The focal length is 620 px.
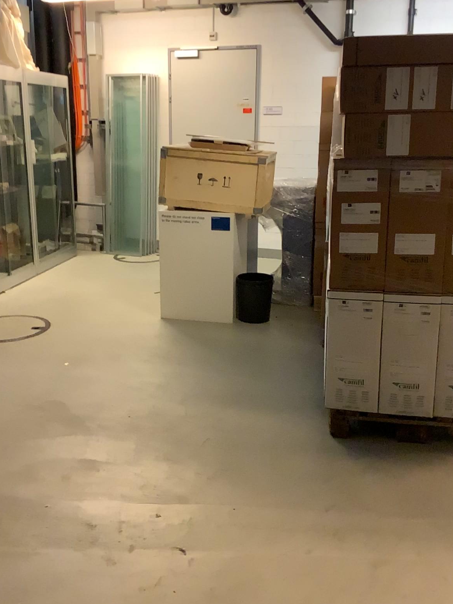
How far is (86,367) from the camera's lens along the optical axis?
400 cm

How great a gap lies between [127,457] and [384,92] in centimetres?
205

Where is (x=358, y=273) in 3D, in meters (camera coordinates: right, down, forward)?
(0.63, -0.14, 2.97)

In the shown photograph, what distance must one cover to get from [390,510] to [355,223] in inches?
49.8

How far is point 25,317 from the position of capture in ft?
16.1

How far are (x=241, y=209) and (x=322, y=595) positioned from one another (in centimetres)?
312

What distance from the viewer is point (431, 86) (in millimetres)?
2697

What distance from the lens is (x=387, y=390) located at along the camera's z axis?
10.1 feet

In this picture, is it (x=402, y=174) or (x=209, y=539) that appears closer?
(x=209, y=539)

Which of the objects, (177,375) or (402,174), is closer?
(402,174)

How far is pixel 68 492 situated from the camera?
268 cm

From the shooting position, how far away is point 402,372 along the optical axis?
120 inches

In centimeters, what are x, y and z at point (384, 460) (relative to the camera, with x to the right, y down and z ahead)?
(74, 74, 294)

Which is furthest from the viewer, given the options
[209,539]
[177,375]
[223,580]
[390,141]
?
[177,375]

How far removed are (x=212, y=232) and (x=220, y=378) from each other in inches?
54.4

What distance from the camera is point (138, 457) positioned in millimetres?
2958

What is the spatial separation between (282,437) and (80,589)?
1309mm

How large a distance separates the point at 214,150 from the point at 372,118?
6.98 feet

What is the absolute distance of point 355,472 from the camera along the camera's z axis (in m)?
2.85

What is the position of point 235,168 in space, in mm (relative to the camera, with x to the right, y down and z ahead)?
(69, -1020, 4706)

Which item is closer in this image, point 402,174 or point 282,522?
point 282,522

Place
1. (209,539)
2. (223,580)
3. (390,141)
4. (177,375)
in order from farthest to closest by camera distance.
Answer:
1. (177,375)
2. (390,141)
3. (209,539)
4. (223,580)

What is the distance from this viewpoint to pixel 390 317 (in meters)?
2.97
